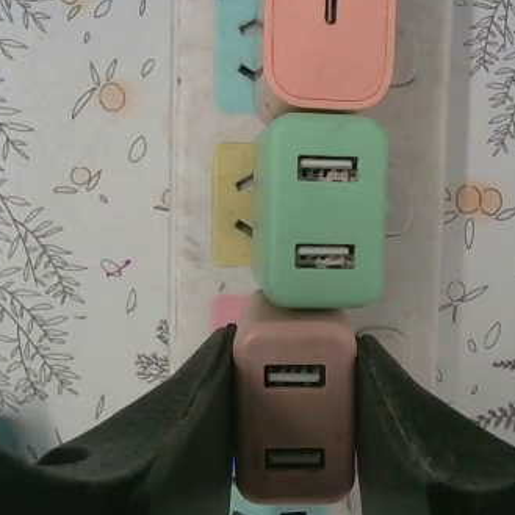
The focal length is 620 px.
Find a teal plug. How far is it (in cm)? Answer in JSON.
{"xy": [320, 163], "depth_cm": 12.6}
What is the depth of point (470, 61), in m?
0.204
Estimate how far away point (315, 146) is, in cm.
12.5
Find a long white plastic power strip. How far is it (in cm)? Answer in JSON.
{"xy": [403, 320], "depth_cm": 17.9}
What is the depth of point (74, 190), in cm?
19.3
